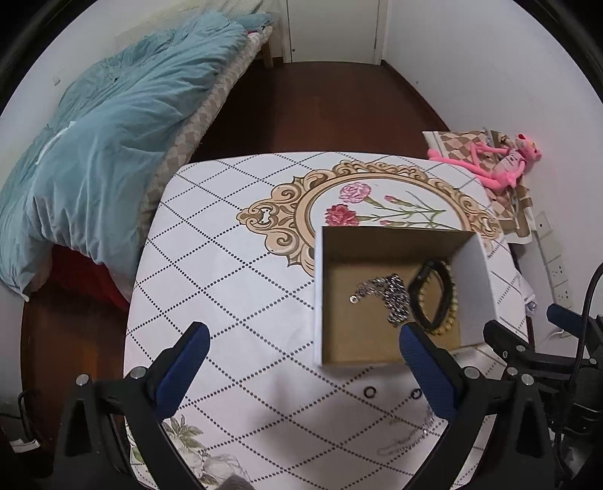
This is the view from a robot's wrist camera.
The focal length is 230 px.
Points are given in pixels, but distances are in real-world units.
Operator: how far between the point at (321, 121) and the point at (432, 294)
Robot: about 116.2 centimeters
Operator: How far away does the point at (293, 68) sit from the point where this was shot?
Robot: about 152.7 centimeters
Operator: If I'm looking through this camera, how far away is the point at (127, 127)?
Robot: about 24.3 centimeters
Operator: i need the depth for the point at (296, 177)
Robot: about 32.1 centimeters
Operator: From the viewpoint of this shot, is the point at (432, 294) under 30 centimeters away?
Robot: yes
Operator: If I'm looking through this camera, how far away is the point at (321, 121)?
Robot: about 110.3 centimeters
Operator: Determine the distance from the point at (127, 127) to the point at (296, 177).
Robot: about 29.2 centimeters
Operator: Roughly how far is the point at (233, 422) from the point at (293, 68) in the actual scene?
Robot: about 224.9 centimeters
